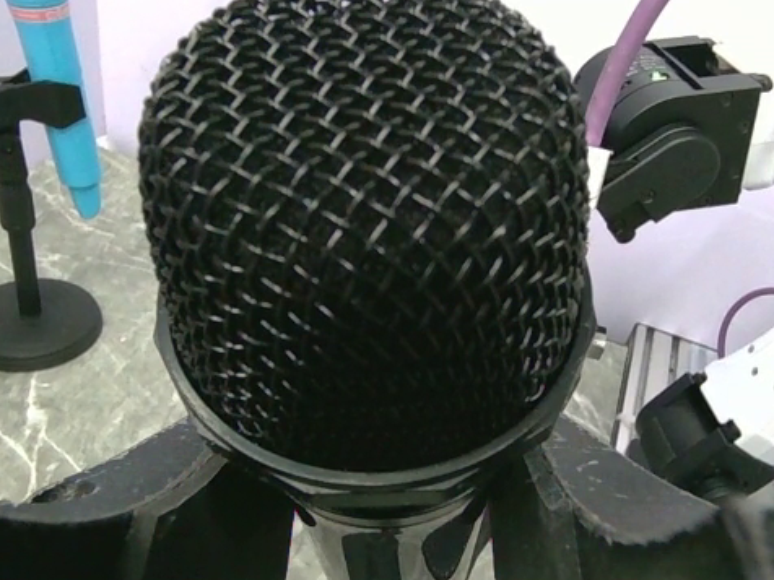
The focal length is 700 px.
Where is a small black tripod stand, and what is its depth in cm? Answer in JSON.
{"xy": [34, 319], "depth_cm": 59.8}
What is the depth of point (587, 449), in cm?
9.3
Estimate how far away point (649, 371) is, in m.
0.734
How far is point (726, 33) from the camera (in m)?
0.612
